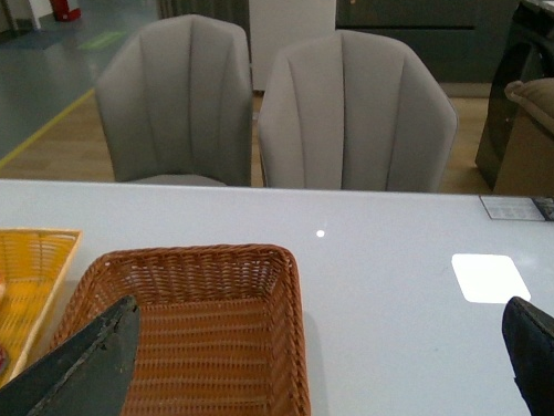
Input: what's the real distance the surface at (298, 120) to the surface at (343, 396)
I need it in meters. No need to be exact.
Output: Around 0.70 meters.
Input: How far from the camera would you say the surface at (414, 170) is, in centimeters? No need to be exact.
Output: About 106 centimeters from the camera.
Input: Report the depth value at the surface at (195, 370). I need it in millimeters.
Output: Maybe 465 millimeters.
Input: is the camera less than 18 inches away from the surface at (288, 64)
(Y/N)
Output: N.
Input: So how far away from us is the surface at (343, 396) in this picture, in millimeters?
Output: I'd estimate 449 millimeters.
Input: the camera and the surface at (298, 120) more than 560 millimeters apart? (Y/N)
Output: Y.
